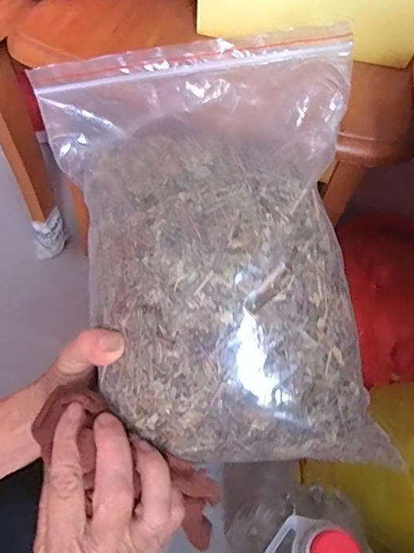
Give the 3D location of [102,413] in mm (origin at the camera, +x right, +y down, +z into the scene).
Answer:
(-66, 85, 287)

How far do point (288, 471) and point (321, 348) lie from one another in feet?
1.428

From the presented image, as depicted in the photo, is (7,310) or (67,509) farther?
(7,310)

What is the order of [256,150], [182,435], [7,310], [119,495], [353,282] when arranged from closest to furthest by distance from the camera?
[119,495], [182,435], [256,150], [353,282], [7,310]

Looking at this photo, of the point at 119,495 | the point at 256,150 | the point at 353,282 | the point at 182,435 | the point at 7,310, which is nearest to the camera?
the point at 119,495

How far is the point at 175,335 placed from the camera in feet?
0.898

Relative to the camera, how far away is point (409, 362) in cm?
60.4

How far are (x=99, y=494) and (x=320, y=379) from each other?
5.62 inches

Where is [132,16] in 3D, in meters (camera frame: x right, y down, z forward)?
(-0.081, -0.281, 0.477)

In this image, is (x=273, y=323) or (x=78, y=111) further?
(x=78, y=111)

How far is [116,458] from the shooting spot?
26.3cm

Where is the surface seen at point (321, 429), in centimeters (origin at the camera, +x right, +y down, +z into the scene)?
(6.9, 9.2, 27.8)

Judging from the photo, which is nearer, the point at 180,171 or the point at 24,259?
the point at 180,171

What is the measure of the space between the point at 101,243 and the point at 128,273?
0.108 feet

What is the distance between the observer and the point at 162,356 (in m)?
0.278

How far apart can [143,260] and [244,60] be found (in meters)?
0.167

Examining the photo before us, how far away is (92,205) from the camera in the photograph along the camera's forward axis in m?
0.327

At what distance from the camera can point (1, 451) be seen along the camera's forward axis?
341 millimetres

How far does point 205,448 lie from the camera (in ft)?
0.953

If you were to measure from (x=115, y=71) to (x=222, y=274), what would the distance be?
0.182 m

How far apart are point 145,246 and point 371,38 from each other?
33.0 centimetres

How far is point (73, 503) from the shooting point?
0.875ft

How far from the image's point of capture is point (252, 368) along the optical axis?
0.888 feet
